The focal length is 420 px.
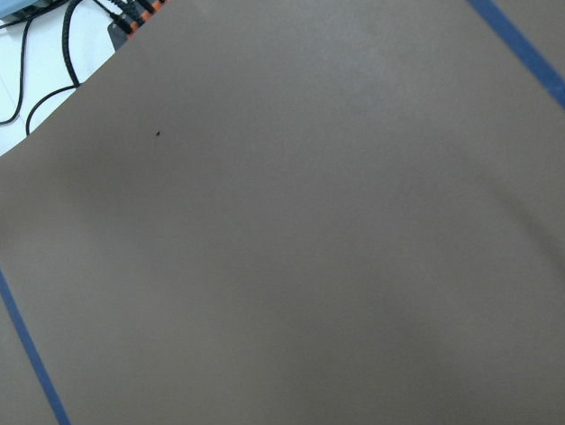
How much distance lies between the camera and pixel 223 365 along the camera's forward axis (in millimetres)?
277

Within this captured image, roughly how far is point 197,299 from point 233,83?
15.3 cm

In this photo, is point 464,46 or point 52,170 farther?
point 52,170

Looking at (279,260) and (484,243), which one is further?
(279,260)

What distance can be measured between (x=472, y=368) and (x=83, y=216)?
0.947ft

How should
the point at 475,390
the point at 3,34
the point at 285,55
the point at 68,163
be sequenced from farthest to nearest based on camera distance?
the point at 3,34
the point at 68,163
the point at 285,55
the point at 475,390

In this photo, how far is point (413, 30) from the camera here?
25.9 centimetres

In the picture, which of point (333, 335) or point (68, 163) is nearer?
point (333, 335)

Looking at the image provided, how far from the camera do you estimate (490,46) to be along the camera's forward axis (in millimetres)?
245

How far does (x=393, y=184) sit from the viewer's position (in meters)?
0.26

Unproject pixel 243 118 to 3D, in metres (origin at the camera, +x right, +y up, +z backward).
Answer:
(-0.027, 0.065, -0.290)

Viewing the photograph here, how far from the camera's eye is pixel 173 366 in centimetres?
28.9

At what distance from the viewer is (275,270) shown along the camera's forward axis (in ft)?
0.89

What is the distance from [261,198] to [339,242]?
0.196 ft

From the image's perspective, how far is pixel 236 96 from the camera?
293 millimetres

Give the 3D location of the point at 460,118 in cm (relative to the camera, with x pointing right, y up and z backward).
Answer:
(10.5, 5.5, -24.7)

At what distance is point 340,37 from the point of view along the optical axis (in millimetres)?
273

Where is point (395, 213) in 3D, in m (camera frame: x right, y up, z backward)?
(0.069, -0.001, -0.254)

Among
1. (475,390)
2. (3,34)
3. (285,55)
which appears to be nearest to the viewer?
(475,390)

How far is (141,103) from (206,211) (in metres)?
0.10

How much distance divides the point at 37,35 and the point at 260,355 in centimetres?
46.4

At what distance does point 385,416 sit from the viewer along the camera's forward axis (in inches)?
9.49

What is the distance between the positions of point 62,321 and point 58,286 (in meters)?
0.03
